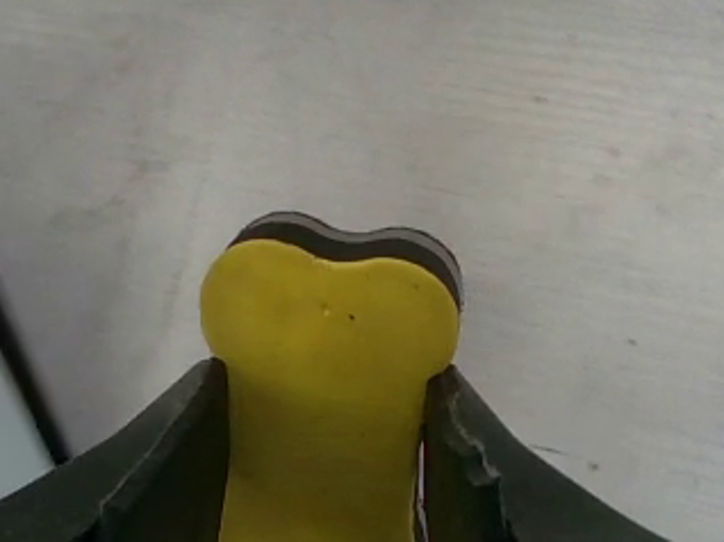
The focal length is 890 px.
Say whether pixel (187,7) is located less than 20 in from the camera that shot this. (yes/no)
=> Yes.
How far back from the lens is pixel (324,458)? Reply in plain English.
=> The z-distance from the camera to pixel (324,458) is 5.6 in.
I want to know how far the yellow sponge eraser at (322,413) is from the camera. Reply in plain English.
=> The yellow sponge eraser at (322,413) has a depth from the camera of 5.5 in.
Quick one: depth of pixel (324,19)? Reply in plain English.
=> In camera coordinates, pixel (324,19) has a depth of 9.7 in.
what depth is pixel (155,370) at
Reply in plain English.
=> Relative to the camera, pixel (155,370) sits at a depth of 10.4 in.
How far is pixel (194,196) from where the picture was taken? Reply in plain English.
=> Seen from the camera, pixel (194,196) lies at a depth of 10.2 in.
